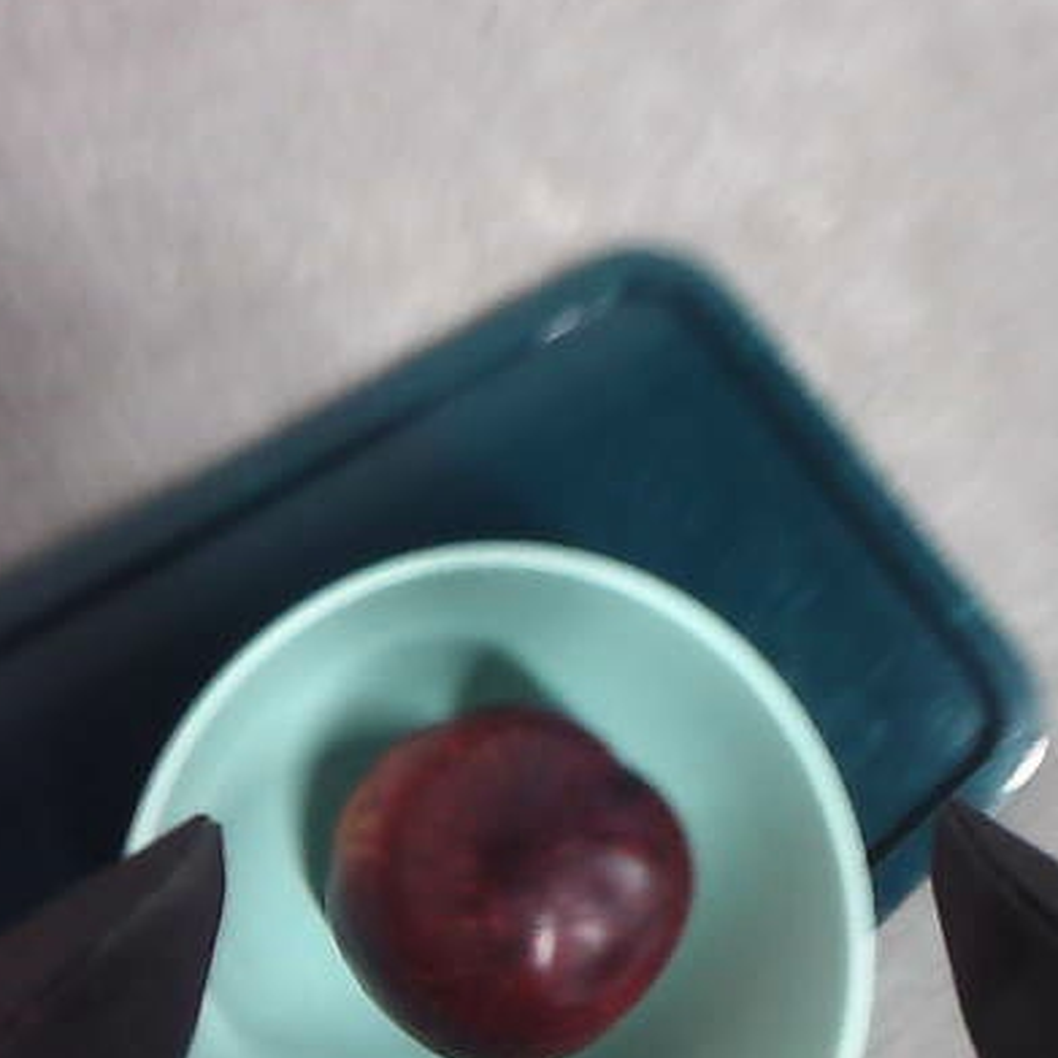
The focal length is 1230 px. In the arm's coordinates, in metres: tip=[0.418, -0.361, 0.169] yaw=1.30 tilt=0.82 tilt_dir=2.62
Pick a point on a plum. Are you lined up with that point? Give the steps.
Plum: pixel (569, 826)
Where the gripper would land if lowered vertically: (462, 939)
Gap right in the picture ≈ 0.016 m
Gap up in the picture ≈ 0.017 m
Picture right, in the arm's axes = (cos(yaw), sin(yaw)) = (cos(1.30), sin(1.30)) = (0.267, 0.964)
Picture up, in the arm's axes = (-sin(yaw), cos(yaw)) = (-0.964, 0.267)
Move = gap right × picture right + gap up × picture up = 0.016 × (0.267, 0.964) + 0.017 × (-0.964, 0.267) = (-0.012, 0.020) m
New position = tip + move = (0.418, -0.361) + (-0.012, 0.020) = (0.406, -0.341) m
Distance to move = √((-0.012)² + 0.020²) = 0.023 m
Lined up (within 0.02 m)? 0.023 ≥ 0.02, so no
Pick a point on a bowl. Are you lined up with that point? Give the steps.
Bowl: pixel (759, 780)
Where the gripper would land if lowered vertically: (462, 939)
Gap right in the picture ≈ 0.056 m
Gap up in the picture ≈ 0.030 m
Picture right, in the arm's axes = (cos(yaw), sin(yaw)) = (cos(1.30), sin(1.30)) = (0.267, 0.964)
Picture up, in the arm's axes = (-sin(yaw), cos(yaw)) = (-0.964, 0.267)
Move = gap right × picture right + gap up × picture up = 0.056 × (0.267, 0.964) + 0.030 × (-0.964, 0.267) = (-0.014, 0.062) m
New position = tip + move = (0.418, -0.361) + (-0.014, 0.062) = (0.404, -0.299) m
Distance to move = √((-0.014)² + 0.062²) = 0.064 m
Lined up (within 0.02 m)? 0.064 ≥ 0.02, so no
